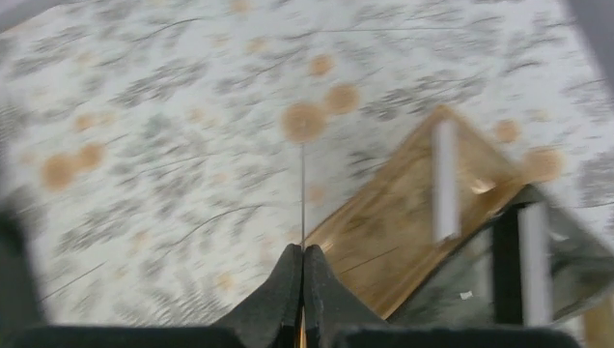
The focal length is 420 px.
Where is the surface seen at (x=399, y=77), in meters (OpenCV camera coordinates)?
(0.082, -0.085, 0.377)

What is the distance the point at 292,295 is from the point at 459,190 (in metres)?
0.29

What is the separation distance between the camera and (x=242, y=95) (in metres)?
0.40

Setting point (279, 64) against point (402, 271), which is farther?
point (279, 64)

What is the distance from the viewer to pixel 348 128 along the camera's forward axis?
1.240ft

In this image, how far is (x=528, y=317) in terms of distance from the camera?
10.77 inches

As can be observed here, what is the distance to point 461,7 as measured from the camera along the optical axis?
377mm

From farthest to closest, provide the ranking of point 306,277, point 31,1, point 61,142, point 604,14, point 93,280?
point 31,1
point 61,142
point 93,280
point 604,14
point 306,277

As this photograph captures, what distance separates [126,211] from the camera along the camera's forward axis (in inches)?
15.98

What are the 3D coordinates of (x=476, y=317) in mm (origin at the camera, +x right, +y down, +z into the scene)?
(138, 117, 333)

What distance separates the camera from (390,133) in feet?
1.22

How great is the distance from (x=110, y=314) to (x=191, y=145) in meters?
0.18

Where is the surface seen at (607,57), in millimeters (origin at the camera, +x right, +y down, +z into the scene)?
(248, -96, 348)

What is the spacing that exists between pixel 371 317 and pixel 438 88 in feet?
1.06

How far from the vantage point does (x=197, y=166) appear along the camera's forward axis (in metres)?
0.40

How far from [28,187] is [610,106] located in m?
0.55

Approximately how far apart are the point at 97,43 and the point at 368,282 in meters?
0.37

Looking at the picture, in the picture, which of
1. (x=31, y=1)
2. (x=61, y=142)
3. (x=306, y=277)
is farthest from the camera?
(x=31, y=1)

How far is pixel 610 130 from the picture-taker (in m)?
0.34

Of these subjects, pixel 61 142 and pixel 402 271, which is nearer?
pixel 402 271

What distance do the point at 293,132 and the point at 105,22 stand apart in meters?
0.24

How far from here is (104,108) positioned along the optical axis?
429 mm
